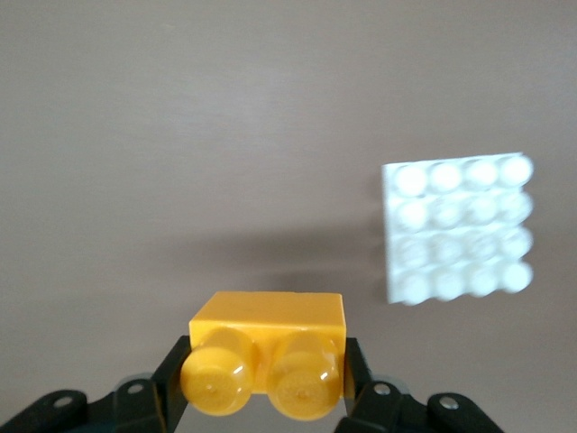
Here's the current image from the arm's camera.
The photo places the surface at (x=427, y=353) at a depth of 33.5 cm.
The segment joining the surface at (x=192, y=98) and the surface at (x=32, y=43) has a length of 12.9 cm.
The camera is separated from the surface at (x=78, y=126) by 28.3 cm.
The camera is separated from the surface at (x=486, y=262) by 31.5 cm.
